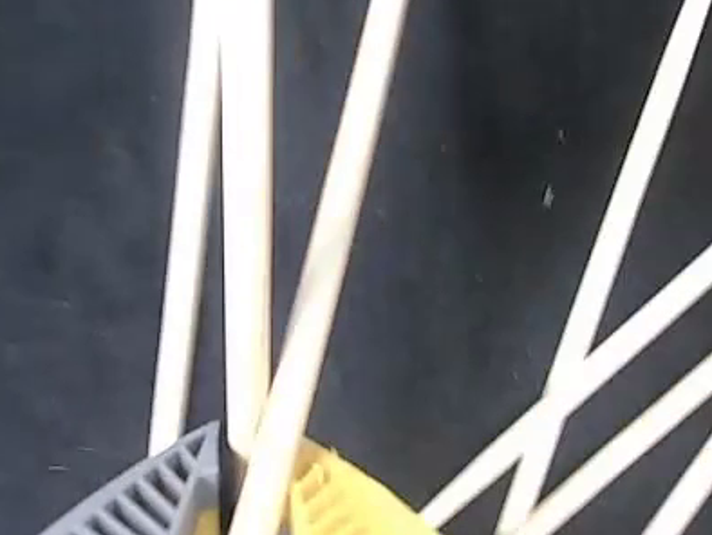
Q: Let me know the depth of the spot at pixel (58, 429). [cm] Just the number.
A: 21.7
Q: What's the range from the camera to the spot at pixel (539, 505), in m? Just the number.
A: 0.212
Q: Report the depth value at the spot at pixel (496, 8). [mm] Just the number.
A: 192
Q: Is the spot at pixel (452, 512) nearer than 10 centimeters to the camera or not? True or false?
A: False
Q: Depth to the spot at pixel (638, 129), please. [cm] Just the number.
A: 19.4
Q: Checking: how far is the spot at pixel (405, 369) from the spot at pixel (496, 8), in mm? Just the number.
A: 86
